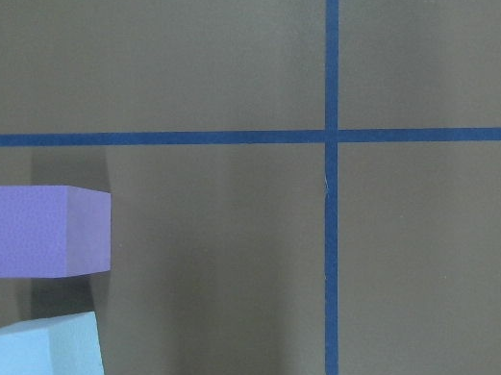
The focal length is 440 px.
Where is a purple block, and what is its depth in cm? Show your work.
Location: (50, 231)
Edge pixels: (51, 186), (51, 277)
Span in pixels = 277 − 186 = 91 px
True span ≈ 6.0 cm
Depth = focal length × true span / span in pixels = 440 × 6.0 / 91 = 29.0 cm
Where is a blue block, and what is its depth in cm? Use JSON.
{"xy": [45, 366], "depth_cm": 28.6}
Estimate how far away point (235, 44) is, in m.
0.352
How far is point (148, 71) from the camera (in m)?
0.355
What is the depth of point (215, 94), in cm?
35.1
